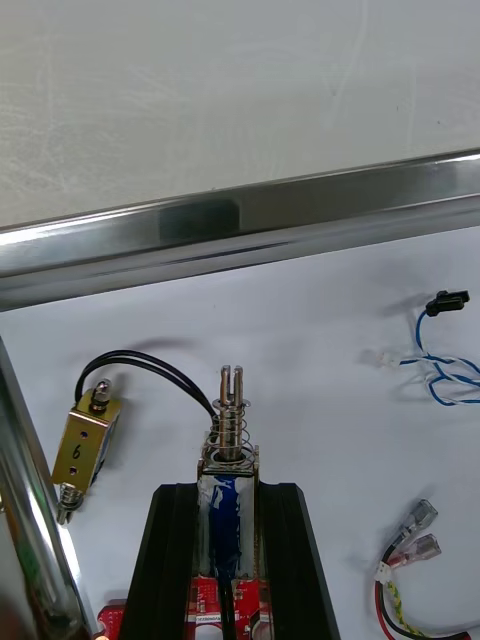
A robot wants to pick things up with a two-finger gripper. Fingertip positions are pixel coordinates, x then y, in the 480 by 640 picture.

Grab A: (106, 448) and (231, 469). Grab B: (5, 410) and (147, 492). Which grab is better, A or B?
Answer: B

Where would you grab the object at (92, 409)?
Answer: [[29, 438], [129, 470]]

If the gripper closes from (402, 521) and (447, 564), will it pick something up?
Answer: Yes

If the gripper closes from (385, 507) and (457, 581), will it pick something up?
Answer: Yes

